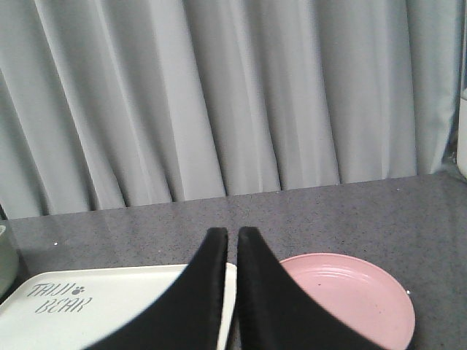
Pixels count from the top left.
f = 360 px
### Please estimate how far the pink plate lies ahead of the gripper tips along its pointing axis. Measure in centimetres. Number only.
28.5

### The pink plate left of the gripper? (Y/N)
N.

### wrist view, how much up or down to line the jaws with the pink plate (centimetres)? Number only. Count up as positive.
-25.2

